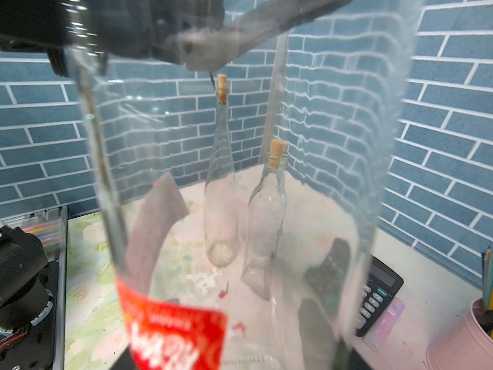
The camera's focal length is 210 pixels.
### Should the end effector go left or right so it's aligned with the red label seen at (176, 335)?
To bring the tool in line with the red label seen at (176, 335), nudge it left.

